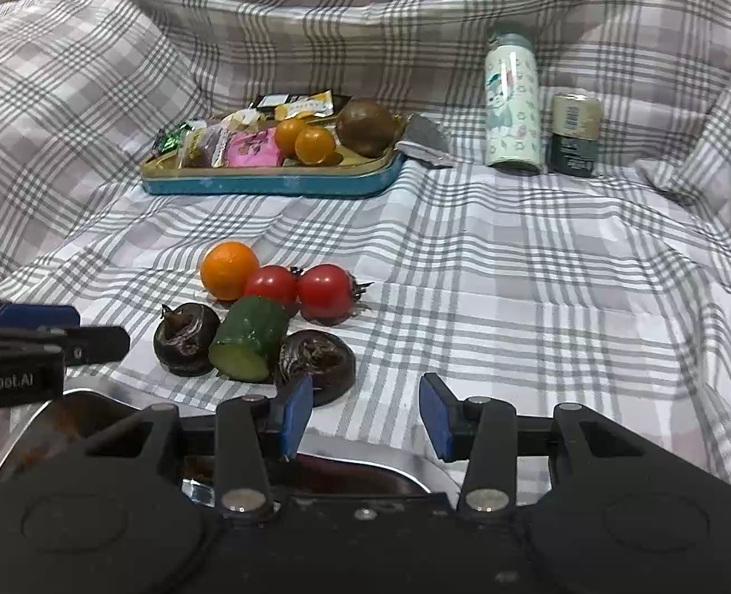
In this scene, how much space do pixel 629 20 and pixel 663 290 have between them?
0.314 meters

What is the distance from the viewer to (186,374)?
0.732ft

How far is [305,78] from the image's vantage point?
1.700ft

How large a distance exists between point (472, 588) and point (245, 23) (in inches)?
22.99

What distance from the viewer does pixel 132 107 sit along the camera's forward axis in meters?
0.448

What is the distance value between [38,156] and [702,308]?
0.623 metres

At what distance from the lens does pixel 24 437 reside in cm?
17.1

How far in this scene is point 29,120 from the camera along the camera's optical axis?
1.081 ft

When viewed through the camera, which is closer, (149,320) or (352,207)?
(149,320)

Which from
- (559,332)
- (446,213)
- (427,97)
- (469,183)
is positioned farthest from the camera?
(427,97)

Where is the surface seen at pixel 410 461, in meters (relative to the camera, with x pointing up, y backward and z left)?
(-0.070, -0.168, -0.019)

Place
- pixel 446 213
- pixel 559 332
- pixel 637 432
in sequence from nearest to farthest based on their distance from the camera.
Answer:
1. pixel 637 432
2. pixel 559 332
3. pixel 446 213

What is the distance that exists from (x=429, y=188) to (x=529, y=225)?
3.98 inches

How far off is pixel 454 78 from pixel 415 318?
1.247 ft

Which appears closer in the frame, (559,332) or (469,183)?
(559,332)

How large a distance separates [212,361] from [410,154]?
0.961 feet

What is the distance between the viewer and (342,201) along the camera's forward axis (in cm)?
37.3

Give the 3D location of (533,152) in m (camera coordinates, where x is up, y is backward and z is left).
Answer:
(0.148, -0.389, -0.174)

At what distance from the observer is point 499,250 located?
30.1 centimetres

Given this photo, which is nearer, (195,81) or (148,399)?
(148,399)

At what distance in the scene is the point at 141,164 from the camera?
1.382ft

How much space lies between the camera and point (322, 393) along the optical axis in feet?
0.663

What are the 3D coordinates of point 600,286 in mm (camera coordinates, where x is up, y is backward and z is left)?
(6, -261, -166)
